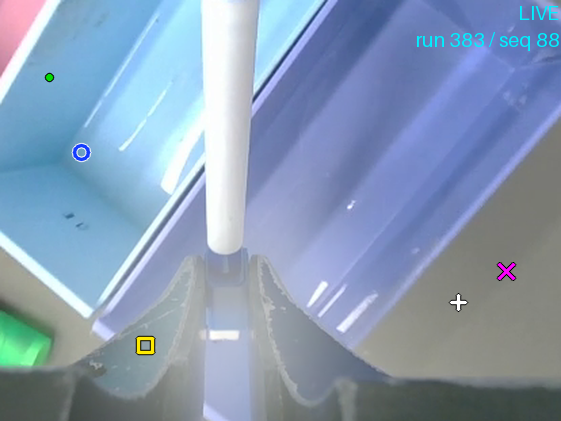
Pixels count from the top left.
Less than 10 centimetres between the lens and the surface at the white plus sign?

Nope.

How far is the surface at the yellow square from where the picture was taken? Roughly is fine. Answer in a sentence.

The z-distance from the camera to the surface at the yellow square is 8 centimetres.

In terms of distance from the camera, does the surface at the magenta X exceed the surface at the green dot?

Yep.

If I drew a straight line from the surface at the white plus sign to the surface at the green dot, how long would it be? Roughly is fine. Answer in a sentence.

distance from the surface at the white plus sign to the surface at the green dot is roughly 20 centimetres

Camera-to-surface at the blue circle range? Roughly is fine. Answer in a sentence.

The depth of the surface at the blue circle is 25 centimetres.

